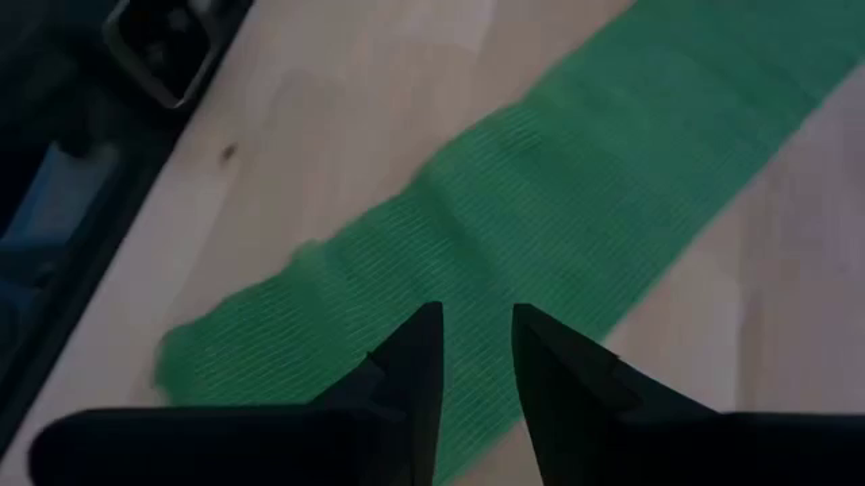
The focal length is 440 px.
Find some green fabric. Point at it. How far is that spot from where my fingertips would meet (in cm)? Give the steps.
Where the fingertips would meet: pixel (478, 320), depth ≈ 10.9 cm
Green fabric: pixel (548, 215), depth ≈ 18.2 cm
Ahead = object depth - fingertip depth = 18.2 - 10.9 = 7.3 cm
Right of the fingertips ≈ 3.6 cm
Down from the fingertips ≈ -3.1 cm
Distance = sqrt(ahead^2 + right^2 + down^2) = sqrt(7.3^2 + 3.6^2 + (-3.1)^2) = 8.7 cm
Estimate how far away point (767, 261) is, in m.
0.18
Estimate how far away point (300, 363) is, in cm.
16.1
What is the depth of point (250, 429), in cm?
3.5
